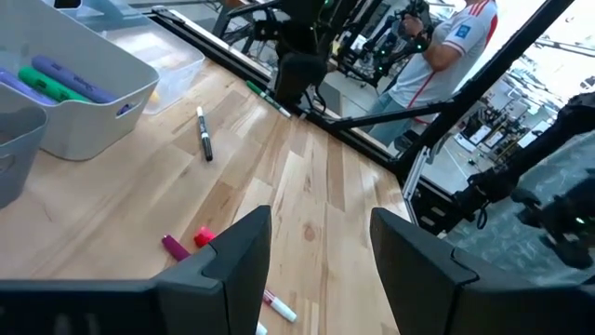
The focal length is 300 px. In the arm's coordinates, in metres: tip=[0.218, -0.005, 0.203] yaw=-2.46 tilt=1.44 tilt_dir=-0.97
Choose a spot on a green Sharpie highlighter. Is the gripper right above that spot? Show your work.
Green Sharpie highlighter: at (33, 78)
Spot straight below the gripper: below the picture
Gap right in the picture ≈ -0.273 m
Gap up in the picture ≈ 0.272 m
Picture right, in the arm's axes = (cos(yaw), sin(yaw)) = (cos(-2.46), sin(-2.46)) = (-0.777, -0.630)
Picture up, in the arm's axes = (-sin(yaw), cos(yaw)) = (0.630, -0.777)
Move = gap right × picture right + gap up × picture up = -0.273 × (-0.777, -0.630) + 0.272 × (0.630, -0.777) = (0.383, -0.039) m
Target = tip + move = (0.218, -0.005) + (0.383, -0.039) = (0.601, -0.044) m
Length of the move = √(0.383² + (-0.039)²) = 0.385 m
Lined up (within 0.02 m)? 0.385 ≥ 0.02, so no
